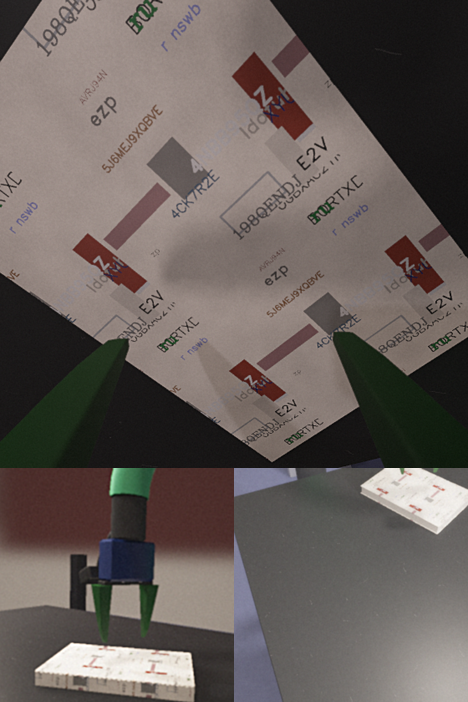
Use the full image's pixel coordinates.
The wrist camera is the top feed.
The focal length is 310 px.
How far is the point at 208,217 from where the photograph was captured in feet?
0.43

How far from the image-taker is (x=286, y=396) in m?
0.17

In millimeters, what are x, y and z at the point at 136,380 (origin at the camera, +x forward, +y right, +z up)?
(191, -60, -91)

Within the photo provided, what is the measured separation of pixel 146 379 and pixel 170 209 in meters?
0.12

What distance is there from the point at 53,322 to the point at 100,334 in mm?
43

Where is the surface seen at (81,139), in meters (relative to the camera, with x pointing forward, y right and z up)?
(0.118, -0.059, 0.036)

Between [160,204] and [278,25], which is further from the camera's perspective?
[160,204]

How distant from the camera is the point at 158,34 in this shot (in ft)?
0.35

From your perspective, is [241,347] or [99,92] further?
[241,347]

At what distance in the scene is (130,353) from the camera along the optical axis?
15.6 cm

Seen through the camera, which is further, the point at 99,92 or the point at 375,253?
the point at 375,253

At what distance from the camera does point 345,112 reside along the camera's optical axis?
4.59 inches

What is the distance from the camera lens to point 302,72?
0.11 m

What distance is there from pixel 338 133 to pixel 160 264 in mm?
93

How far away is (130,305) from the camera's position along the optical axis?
5.74 inches

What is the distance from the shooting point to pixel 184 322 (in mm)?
150

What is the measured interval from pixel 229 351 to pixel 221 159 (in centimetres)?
9.6

